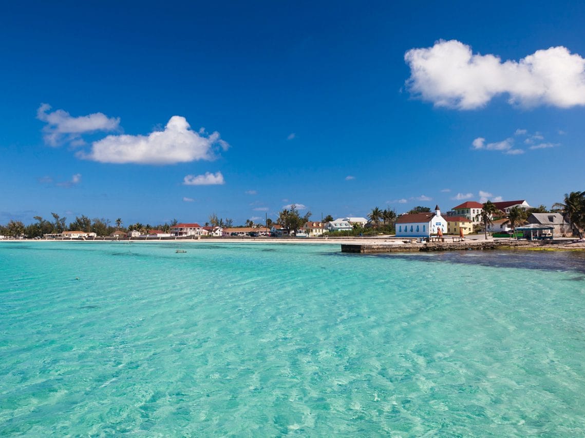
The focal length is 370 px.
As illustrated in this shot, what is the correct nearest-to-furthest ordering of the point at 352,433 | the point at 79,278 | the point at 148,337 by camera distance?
the point at 352,433
the point at 148,337
the point at 79,278

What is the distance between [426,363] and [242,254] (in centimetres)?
3817

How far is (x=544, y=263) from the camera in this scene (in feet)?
94.6

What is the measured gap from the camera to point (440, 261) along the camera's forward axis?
31546mm

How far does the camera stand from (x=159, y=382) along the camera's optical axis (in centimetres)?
694

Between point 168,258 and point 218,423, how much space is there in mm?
37318

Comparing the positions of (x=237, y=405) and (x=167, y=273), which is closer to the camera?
(x=237, y=405)

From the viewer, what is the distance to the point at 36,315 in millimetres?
12595

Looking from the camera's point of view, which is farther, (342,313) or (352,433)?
(342,313)

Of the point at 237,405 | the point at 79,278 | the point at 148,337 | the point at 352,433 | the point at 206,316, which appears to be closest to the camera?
the point at 352,433

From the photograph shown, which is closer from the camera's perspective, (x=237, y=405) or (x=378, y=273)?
(x=237, y=405)

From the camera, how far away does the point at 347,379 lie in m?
6.92

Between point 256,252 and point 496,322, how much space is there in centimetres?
3892

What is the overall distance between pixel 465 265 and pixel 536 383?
23067 mm

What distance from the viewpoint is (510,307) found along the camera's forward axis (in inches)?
502

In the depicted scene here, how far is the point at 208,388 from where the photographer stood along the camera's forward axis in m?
6.66

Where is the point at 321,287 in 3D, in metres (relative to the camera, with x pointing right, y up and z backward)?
(1.46, -3.40, -17.97)

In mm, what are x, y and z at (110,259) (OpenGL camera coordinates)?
(-19310, -4384, -39549)

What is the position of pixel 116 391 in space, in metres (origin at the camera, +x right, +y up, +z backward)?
(-3.11, -3.07, -6.58)

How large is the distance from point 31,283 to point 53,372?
641 inches

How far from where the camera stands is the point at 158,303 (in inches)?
559

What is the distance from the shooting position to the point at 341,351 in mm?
8480

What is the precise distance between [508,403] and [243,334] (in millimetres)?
6352
